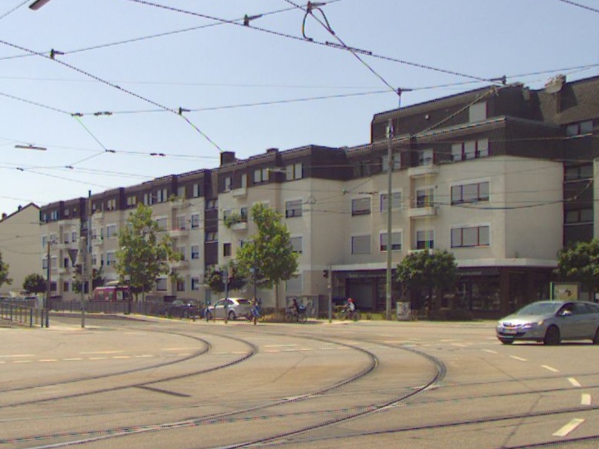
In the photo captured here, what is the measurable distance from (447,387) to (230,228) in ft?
189

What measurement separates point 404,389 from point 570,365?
633 centimetres

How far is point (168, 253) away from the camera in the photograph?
76401mm

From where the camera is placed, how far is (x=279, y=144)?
218 ft

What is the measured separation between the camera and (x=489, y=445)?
28.6 ft

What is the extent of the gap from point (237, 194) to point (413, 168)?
16439mm

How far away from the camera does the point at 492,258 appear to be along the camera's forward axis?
180ft

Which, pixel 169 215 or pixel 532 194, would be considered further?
pixel 169 215

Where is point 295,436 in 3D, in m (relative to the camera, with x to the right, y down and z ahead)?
(-0.06, 2.17, 8.78)

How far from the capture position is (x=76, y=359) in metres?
17.4

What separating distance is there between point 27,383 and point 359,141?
53877mm

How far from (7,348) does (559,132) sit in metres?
47.1

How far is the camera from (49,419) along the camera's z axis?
9.18 m

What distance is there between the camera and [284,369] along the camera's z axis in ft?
52.9

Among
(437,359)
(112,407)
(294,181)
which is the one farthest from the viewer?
(294,181)

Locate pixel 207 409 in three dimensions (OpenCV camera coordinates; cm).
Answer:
(-120, 231, 1055)

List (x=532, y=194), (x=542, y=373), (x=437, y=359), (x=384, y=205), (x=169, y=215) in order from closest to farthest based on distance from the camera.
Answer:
(x=542, y=373)
(x=437, y=359)
(x=384, y=205)
(x=532, y=194)
(x=169, y=215)

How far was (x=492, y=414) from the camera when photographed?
11094 mm

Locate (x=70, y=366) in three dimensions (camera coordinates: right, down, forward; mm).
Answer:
(-4589, 2738, 15849)

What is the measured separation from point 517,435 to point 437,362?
9.41 metres

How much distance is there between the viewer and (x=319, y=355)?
65.2 feet

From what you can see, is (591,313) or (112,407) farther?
(591,313)
